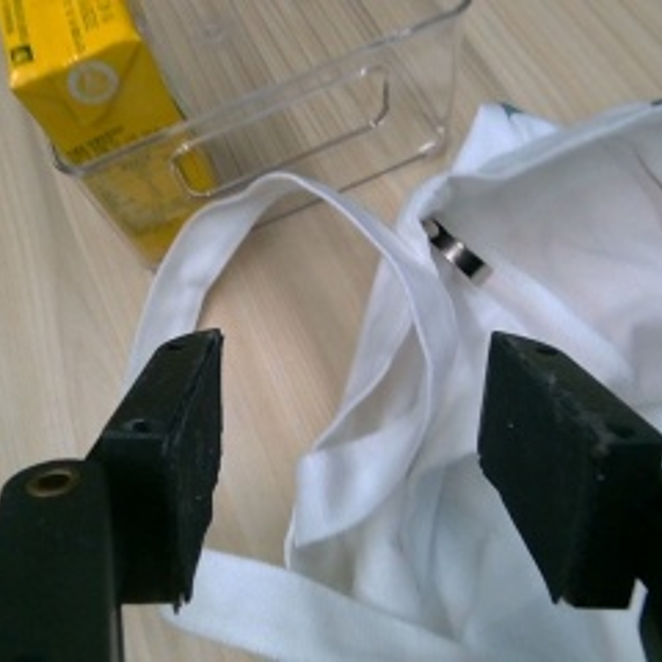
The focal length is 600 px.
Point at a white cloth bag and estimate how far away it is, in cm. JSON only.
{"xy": [630, 216], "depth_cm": 23.1}
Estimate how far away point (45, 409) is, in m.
0.25
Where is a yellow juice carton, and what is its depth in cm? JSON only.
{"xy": [89, 89], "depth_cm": 17.7}
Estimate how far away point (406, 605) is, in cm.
18.2
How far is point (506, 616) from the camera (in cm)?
19.6
